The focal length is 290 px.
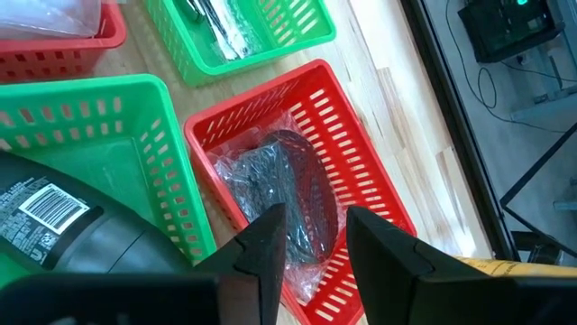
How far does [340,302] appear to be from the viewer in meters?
0.192

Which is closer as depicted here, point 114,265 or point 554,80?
point 114,265

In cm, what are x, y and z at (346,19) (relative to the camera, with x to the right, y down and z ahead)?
(6.1, -15.5, 30.8)

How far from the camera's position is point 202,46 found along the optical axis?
0.703 ft

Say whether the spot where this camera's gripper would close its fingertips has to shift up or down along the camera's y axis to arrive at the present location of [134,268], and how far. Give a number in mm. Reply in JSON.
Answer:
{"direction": "down", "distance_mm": 29}

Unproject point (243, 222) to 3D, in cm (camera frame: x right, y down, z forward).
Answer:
(-2.4, 3.1, 15.6)

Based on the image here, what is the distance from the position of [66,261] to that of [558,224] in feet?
11.092

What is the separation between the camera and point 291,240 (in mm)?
185

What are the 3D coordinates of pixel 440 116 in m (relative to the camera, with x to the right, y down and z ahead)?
(0.193, -0.061, 0.369)

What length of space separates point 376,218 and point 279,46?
19.8 centimetres

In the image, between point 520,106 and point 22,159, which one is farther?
point 520,106

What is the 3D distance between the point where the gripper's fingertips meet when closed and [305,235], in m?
0.088

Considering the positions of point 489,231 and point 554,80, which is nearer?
point 489,231

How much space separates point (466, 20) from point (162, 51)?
262.1 cm

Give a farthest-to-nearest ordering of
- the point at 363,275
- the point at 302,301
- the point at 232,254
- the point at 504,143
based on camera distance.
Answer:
the point at 504,143
the point at 302,301
the point at 363,275
the point at 232,254

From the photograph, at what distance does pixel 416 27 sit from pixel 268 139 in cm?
29.2

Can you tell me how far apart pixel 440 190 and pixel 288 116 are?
223 millimetres

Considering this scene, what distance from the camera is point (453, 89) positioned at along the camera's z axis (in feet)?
1.182

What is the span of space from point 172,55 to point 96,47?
0.232 feet

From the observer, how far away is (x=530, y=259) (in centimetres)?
38.1

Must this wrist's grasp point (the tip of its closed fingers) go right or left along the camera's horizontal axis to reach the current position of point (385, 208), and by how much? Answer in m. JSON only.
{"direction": "right", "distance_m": 0.063}

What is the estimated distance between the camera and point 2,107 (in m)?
0.116

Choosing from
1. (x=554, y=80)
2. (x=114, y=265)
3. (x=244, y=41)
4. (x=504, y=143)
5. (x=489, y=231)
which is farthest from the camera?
(x=554, y=80)

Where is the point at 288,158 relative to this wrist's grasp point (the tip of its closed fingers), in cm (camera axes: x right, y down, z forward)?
(-1.1, -2.3, 8.8)

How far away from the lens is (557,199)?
8.317ft

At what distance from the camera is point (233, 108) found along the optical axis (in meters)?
0.164

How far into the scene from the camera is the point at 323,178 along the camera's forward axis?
222mm
